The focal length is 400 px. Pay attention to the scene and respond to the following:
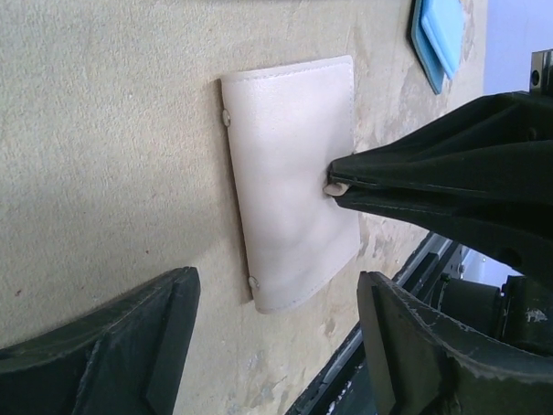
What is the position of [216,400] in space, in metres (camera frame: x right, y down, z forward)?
(-0.027, 0.088, 0.178)

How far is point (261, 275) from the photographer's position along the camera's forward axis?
0.174 m

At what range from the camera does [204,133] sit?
0.508 ft

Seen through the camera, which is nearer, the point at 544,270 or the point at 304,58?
the point at 544,270

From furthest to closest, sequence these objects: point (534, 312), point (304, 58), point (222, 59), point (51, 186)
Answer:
point (534, 312) > point (304, 58) > point (222, 59) > point (51, 186)

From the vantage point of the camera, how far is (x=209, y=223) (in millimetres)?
163

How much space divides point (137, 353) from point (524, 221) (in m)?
0.122

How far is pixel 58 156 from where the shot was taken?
0.114 metres

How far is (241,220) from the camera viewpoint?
0.581 feet

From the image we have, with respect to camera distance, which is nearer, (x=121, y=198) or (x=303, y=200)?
(x=121, y=198)

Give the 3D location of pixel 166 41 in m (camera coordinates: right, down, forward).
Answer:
(-0.037, -0.057, 0.137)

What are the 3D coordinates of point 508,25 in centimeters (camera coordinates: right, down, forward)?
(32.6, -25.6, 53.6)

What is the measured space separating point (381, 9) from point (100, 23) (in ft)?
0.673

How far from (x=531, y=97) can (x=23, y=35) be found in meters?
0.168

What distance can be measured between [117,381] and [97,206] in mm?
59

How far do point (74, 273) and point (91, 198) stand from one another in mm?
23

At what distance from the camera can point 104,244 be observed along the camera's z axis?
0.128 metres

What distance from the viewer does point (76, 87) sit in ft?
0.379

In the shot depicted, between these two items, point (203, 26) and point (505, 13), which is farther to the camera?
point (505, 13)

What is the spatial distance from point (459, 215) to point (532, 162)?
0.110ft

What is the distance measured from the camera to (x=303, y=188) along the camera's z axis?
6.82 inches

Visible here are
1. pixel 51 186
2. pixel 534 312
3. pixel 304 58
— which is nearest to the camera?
pixel 51 186

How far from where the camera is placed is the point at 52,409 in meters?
0.063
